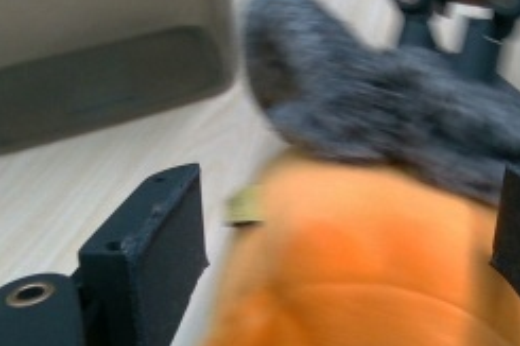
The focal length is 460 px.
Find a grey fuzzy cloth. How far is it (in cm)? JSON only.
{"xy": [364, 105], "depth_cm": 14.0}
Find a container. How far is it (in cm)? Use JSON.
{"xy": [45, 15], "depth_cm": 25.3}
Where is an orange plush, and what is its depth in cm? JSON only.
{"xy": [370, 323], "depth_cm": 10.8}
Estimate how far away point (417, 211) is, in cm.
12.6
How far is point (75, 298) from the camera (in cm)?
6.1
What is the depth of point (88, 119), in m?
0.308
